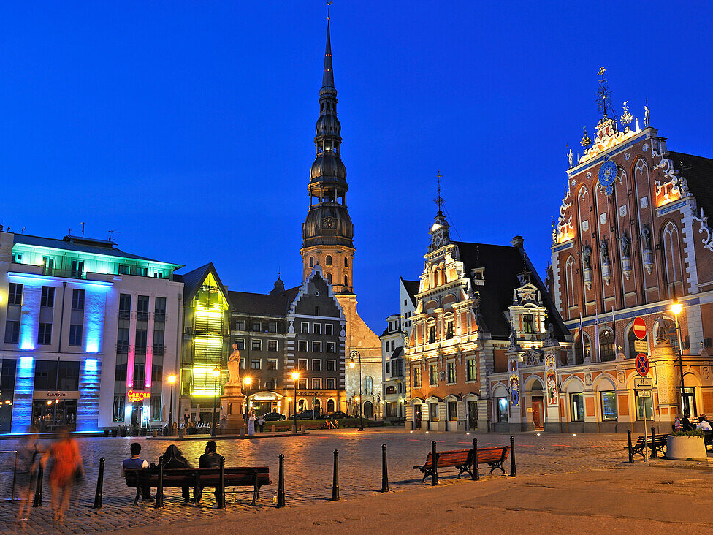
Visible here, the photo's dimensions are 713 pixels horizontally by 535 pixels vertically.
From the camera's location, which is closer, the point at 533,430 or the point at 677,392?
the point at 677,392

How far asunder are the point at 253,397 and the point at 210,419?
192 inches

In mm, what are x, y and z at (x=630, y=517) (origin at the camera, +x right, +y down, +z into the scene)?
(4624, 4217, 11162)

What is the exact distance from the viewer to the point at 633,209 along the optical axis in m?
46.0

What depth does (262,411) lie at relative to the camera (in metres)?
72.5

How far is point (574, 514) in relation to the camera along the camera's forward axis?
11.5 meters

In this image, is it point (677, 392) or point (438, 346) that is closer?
point (677, 392)

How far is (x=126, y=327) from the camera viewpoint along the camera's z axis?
63407mm

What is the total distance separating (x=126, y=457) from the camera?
2852 cm

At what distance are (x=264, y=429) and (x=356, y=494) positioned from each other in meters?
39.6

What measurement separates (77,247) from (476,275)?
125ft

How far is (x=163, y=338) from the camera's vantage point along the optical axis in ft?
215

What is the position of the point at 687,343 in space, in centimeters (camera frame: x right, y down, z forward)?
(2072, 474, 4131)

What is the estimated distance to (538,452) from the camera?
88.1 feet

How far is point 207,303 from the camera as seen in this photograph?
70.9 meters

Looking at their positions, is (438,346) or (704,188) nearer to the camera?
(704,188)

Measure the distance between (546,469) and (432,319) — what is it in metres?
41.2

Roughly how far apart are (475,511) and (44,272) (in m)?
56.7

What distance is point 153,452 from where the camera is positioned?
31353mm

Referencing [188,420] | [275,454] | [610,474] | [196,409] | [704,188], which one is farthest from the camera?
[196,409]

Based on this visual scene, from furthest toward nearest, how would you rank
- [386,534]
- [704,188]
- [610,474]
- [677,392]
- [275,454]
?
[704,188], [677,392], [275,454], [610,474], [386,534]

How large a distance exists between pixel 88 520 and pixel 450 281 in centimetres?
4683

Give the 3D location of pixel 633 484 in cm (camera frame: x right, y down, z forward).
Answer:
(639, 502, 1526)
